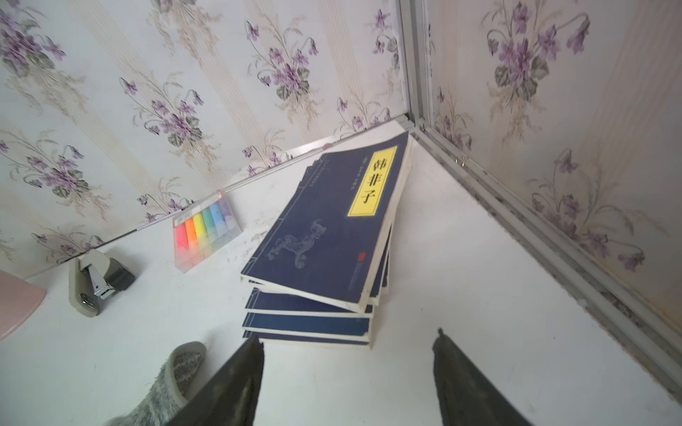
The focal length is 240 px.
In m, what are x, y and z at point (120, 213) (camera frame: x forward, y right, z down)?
(0.490, -0.452, 0.003)

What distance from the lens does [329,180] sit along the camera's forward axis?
0.284 meters

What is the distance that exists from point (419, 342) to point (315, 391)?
9.2 centimetres

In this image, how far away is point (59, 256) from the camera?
1.656 ft

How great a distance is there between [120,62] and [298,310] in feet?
1.448

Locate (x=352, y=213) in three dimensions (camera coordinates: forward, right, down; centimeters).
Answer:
(23.0, 1.1, 0.2)

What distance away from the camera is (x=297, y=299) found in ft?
0.774

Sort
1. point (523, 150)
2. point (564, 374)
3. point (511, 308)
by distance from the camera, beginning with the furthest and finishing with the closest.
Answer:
point (523, 150)
point (511, 308)
point (564, 374)

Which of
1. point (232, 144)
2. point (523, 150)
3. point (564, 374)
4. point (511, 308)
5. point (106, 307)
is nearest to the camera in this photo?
point (564, 374)

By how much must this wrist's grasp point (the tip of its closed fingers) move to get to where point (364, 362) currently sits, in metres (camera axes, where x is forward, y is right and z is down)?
(0.103, 0.019, 0.066)

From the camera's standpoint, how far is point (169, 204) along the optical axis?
50.1cm

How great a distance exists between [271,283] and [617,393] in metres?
0.247

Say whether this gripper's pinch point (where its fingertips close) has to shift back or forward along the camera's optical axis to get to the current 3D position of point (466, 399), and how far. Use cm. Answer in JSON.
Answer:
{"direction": "back", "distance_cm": 2.7}

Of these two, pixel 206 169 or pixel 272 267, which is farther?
pixel 206 169

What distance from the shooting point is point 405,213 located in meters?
0.291

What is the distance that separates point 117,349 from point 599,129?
0.534 meters

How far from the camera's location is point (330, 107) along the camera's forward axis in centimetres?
46.9

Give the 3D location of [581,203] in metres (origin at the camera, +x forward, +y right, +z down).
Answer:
(0.237, 0.240, -0.008)

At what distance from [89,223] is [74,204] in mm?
44

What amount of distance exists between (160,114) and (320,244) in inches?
15.61

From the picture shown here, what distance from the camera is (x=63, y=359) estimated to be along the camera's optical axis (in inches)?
11.59

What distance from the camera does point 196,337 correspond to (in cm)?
26.2

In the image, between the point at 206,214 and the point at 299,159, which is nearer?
the point at 206,214

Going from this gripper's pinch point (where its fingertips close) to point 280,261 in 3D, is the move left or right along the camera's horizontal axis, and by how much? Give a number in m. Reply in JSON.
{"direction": "left", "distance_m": 0.057}

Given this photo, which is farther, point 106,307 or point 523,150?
point 106,307

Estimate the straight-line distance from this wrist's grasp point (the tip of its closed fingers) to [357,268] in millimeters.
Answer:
93

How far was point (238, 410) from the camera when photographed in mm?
77
